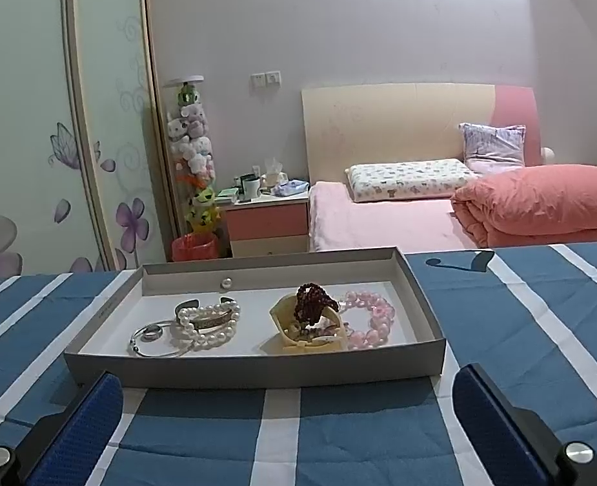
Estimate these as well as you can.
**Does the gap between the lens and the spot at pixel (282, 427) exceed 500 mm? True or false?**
False.

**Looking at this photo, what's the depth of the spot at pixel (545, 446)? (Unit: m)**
0.064 m.

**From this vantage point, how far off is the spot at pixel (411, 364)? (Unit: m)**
0.284 m.

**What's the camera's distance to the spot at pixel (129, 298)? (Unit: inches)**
17.4 in.

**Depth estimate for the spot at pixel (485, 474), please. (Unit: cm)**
19.2 cm.

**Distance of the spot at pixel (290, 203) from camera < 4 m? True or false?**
True.

